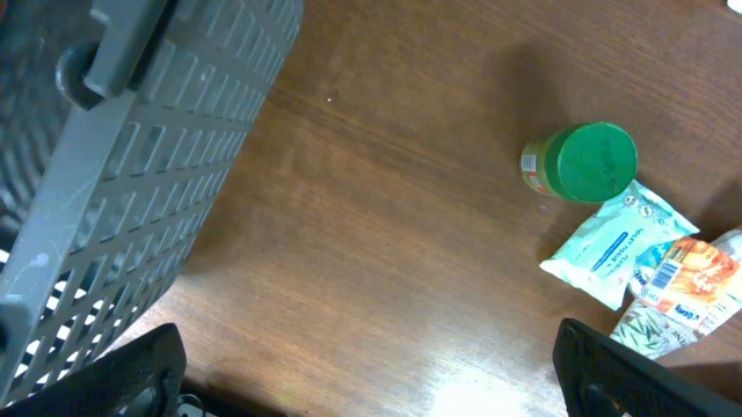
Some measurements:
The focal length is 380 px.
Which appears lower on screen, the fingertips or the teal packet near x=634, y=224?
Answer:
The fingertips.
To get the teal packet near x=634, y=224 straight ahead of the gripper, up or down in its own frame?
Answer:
Down.
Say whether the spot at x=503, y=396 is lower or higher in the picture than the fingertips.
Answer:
Lower.
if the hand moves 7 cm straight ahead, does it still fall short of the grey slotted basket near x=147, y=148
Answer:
Yep.
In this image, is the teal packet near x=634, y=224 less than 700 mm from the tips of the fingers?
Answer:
Yep.
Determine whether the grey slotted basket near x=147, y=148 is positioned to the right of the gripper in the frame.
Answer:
Nope.
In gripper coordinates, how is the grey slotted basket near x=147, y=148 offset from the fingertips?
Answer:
10.5 cm to the left, then 2.0 cm up, then 9.9 cm forward.
